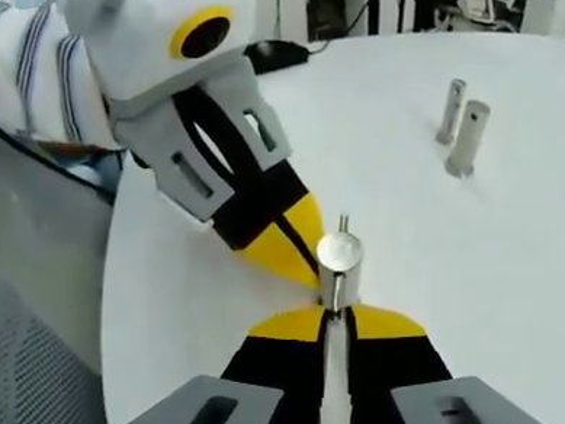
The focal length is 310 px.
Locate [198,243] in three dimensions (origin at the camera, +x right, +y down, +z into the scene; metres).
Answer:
(-0.062, 0.024, 0.221)

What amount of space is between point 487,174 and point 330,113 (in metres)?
0.171

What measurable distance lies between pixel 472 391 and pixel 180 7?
0.445 feet

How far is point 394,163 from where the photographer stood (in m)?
0.248

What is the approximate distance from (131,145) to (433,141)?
253 millimetres

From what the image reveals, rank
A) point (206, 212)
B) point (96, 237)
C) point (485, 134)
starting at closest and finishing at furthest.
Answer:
point (206, 212) < point (96, 237) < point (485, 134)

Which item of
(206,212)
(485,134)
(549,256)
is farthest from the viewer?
(485,134)

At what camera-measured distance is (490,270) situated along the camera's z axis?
169 millimetres

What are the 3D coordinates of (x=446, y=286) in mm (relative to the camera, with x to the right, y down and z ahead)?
(100, 50, 170)

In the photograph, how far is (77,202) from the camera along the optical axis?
23.0 cm

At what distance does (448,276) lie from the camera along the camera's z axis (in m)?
0.174

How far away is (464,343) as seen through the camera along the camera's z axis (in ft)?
0.473

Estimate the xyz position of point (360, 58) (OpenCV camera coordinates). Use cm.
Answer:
(11.1, -22.4, 40.0)

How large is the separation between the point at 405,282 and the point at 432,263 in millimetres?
24

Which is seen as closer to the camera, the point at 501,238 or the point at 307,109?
the point at 501,238

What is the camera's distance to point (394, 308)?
0.168 m

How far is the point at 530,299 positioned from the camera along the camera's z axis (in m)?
0.147

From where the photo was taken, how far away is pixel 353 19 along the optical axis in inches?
71.31

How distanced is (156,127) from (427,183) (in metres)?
0.202

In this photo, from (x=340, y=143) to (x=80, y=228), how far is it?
0.247m

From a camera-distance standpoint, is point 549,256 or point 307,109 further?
point 307,109

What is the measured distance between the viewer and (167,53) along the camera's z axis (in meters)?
0.098

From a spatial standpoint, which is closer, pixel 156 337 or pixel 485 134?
pixel 156 337
